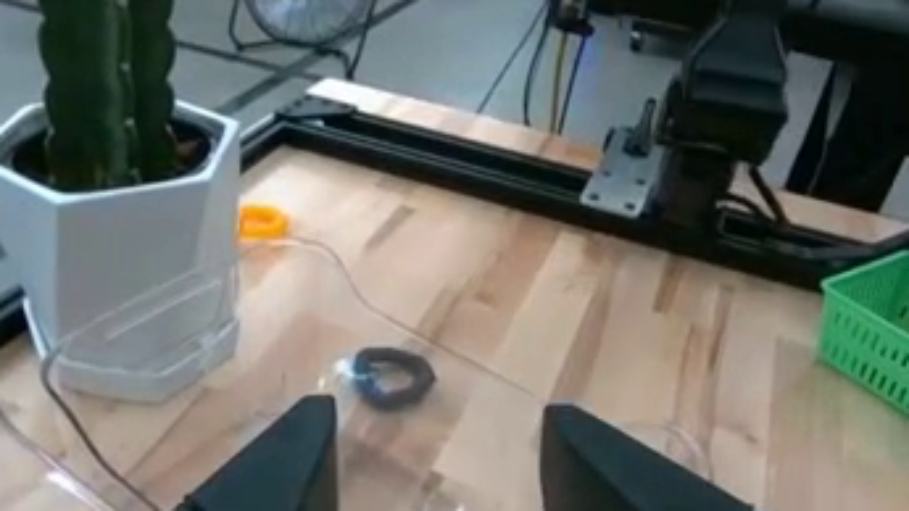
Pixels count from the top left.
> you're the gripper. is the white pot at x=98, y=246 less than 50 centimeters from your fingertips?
Yes
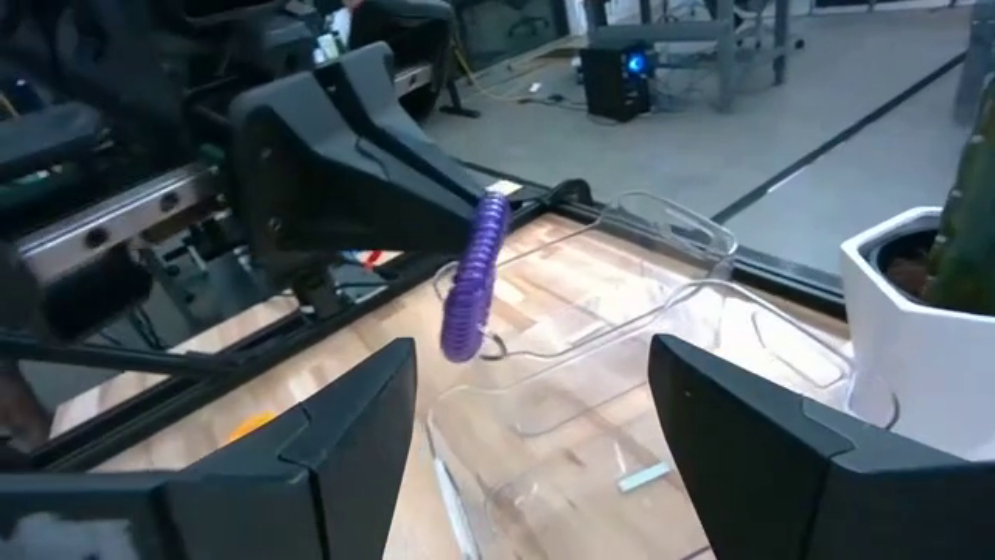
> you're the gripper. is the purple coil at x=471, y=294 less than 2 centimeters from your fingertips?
No
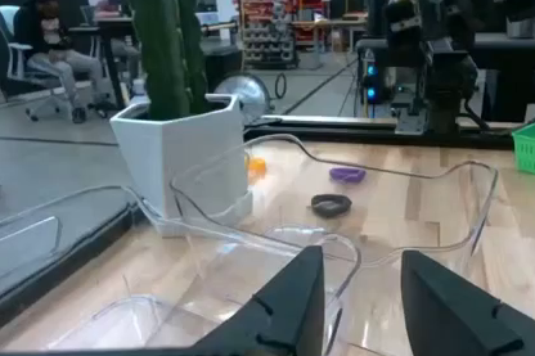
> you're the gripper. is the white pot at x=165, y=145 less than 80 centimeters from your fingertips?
Yes
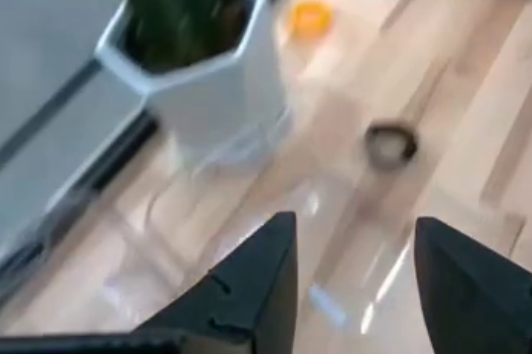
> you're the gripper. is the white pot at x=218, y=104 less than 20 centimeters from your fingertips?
No
